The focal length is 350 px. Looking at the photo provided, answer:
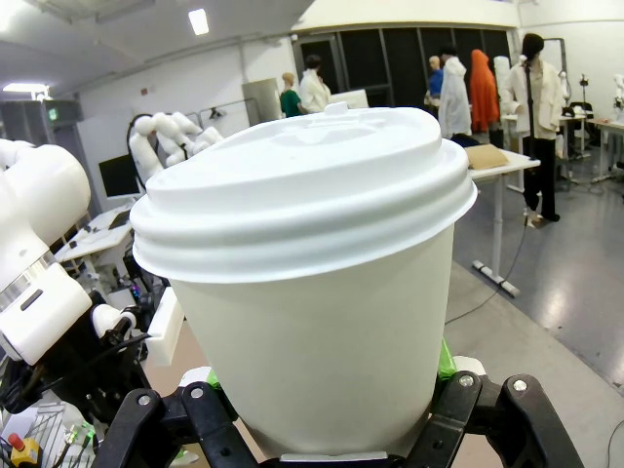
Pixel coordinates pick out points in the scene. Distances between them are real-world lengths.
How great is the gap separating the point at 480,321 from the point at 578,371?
698 mm

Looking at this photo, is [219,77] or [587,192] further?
[219,77]

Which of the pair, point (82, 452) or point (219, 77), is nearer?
point (82, 452)

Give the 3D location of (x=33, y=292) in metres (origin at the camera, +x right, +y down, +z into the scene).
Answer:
(-0.187, 0.034, 0.183)

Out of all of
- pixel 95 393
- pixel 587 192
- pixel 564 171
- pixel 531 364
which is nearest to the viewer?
pixel 95 393

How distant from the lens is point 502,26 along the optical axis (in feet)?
18.696

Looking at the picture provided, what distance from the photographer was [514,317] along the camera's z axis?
1.828 m

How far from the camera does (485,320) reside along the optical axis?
1.889 meters

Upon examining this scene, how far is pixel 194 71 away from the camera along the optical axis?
5488 millimetres

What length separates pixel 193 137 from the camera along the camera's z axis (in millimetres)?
2304

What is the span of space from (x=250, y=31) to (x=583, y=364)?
19.537 ft

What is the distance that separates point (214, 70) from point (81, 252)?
15.560ft

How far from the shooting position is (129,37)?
3.420m

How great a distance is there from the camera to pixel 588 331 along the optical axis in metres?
1.514

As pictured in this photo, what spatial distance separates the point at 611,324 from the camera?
1.476 meters

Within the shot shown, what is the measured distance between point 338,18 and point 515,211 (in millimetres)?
4460

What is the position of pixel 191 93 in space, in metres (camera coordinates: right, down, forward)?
(-2.115, -2.580, 5.595)

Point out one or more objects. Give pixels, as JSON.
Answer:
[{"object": "tall cup", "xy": [312, 292]}]
